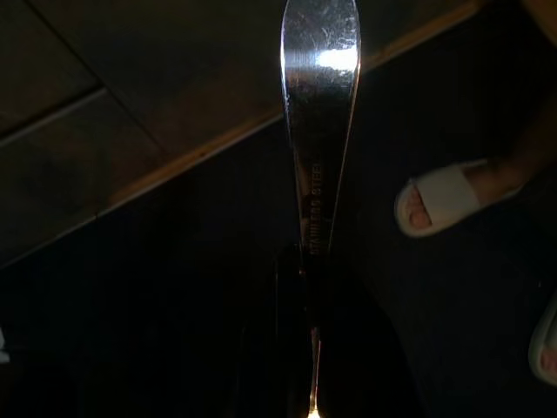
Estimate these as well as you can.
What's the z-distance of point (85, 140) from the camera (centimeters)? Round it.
50 cm
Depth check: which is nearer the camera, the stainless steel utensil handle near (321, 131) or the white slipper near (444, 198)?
the stainless steel utensil handle
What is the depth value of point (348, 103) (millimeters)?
73 mm
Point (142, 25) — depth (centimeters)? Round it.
38 cm
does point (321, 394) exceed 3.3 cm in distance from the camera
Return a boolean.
true
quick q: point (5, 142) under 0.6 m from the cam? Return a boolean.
true
